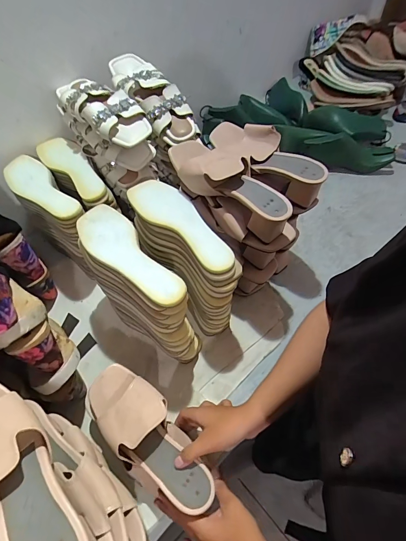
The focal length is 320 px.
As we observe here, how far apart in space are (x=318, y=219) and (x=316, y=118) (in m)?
0.311

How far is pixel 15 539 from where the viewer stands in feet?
0.840

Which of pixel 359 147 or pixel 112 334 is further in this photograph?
pixel 359 147

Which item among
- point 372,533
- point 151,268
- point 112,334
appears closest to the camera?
point 372,533

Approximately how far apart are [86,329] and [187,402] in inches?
10.27

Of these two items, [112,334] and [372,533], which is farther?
[112,334]

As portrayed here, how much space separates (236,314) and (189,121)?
390 millimetres

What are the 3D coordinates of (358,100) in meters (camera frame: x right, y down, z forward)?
(0.439, -0.482, 0.897)

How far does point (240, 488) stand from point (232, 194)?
3.366ft

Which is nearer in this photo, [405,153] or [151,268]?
[151,268]

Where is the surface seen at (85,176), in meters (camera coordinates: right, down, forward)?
(-0.230, -0.184, 0.622)

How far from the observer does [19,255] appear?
56.7 centimetres

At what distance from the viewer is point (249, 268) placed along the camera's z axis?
587 mm

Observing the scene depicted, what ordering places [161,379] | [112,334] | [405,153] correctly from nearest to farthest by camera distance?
1. [161,379]
2. [112,334]
3. [405,153]

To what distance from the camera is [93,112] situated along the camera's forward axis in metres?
0.568

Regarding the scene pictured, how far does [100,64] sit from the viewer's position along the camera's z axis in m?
0.765

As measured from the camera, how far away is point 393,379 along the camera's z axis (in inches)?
9.36

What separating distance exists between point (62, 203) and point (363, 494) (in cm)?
59.2

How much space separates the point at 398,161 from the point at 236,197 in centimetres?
56.8

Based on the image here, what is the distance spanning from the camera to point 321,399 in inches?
12.49

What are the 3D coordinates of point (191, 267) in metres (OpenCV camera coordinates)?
(-0.019, -0.005, 0.531)

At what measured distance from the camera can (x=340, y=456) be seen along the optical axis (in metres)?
0.260

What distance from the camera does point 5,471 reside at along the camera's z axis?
0.278m
